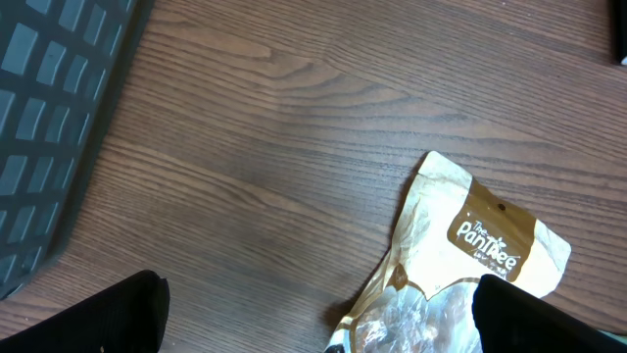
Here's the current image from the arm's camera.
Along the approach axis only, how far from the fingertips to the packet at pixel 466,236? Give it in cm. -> around 14.0cm
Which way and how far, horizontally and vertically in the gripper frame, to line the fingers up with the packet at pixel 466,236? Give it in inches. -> right: 4.9in, then down: 3.3in
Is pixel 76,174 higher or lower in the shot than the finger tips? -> higher
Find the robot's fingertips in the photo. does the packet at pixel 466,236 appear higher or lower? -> higher
